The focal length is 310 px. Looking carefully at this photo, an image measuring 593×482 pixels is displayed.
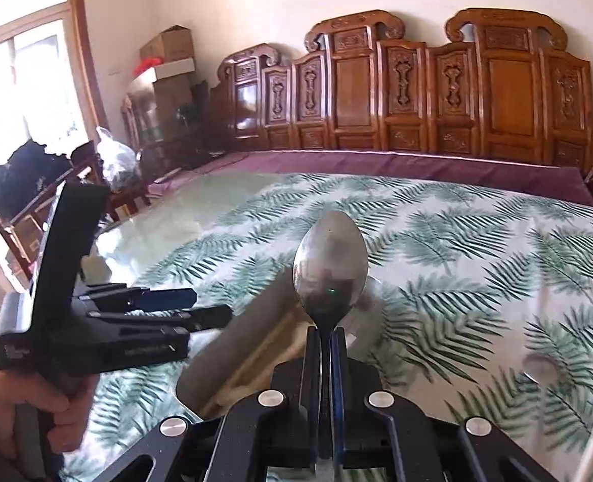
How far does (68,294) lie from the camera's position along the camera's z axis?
132 millimetres

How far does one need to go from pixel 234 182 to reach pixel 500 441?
0.900 meters

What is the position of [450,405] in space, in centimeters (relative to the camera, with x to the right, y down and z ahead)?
(12.9, 14.0, 21.5)

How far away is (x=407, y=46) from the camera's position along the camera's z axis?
107.7 centimetres

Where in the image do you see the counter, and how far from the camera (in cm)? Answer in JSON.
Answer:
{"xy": [504, 274], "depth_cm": 33.3}

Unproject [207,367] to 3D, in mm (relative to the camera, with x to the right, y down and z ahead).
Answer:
(-86, 118, 270)

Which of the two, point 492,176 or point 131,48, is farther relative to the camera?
point 131,48

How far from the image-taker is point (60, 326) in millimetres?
126

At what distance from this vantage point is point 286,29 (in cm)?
140.8

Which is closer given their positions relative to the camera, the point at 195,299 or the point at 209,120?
the point at 195,299

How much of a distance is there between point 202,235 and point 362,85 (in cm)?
106.2

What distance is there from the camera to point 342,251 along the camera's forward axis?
11.9cm

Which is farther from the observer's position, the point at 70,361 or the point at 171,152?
the point at 171,152

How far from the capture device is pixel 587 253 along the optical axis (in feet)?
1.033

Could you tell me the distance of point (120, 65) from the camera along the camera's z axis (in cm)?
176.6

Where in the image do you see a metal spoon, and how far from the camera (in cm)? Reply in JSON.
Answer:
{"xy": [330, 269], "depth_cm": 11.6}

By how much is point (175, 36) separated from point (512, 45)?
2013 millimetres

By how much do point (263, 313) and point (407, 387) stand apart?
0.167 m

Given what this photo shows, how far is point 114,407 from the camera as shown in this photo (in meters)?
0.277
